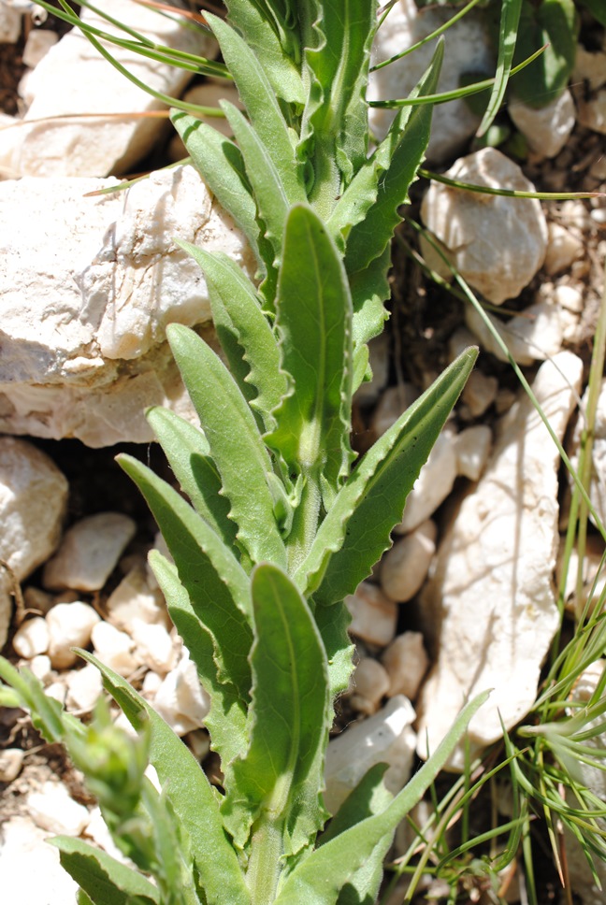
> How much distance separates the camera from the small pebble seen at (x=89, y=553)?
19.1 cm
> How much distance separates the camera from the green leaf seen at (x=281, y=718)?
14.2 cm
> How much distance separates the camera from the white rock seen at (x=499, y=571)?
18.9 cm
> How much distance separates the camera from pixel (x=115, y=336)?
17.4 cm
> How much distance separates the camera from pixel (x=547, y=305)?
19.9 cm
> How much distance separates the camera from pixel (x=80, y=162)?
19.0 cm
